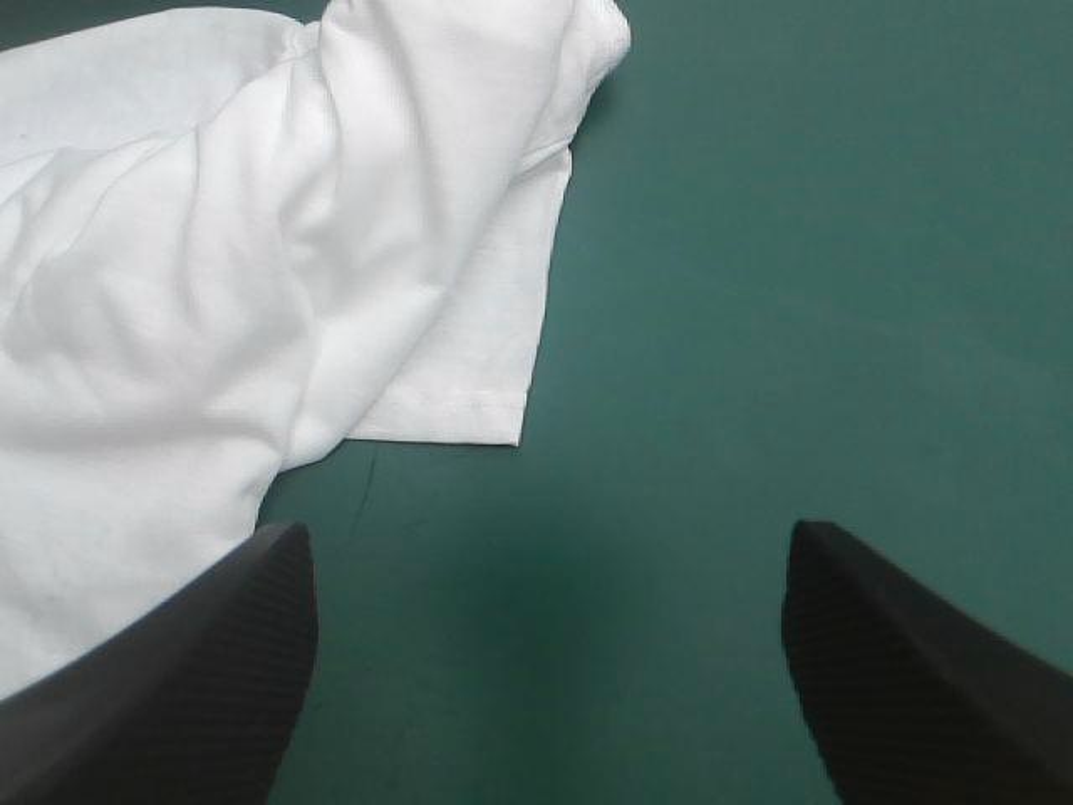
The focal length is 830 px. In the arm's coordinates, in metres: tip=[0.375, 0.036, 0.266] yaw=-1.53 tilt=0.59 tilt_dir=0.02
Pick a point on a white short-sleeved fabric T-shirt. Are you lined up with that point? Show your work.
White short-sleeved fabric T-shirt: pixel (277, 225)
Spot straight below the gripper: (529, 563)
Error right in the image ≈ -0.086 m
Error up in the image ≈ 0.108 m
Image right, in the arm's axes = (cos(yaw), sin(yaw)) = (cos(-1.53), sin(-1.53)) = (0.041, -0.999)
Image up, in the arm's axes = (-sin(yaw), cos(yaw)) = (0.999, 0.041)
Move = error right · image right + error up · image up = -0.086 · (0.041, -0.999) + 0.108 · (0.999, 0.041) = (0.104, 0.090) m
New position = tip + move = (0.375, 0.036) + (0.104, 0.090) = (0.479, 0.126) m
Distance to move = √(0.104² + 0.090²) = 0.138 m
Lined up (within 0.02 m)? 0.138 ≥ 0.02, so no
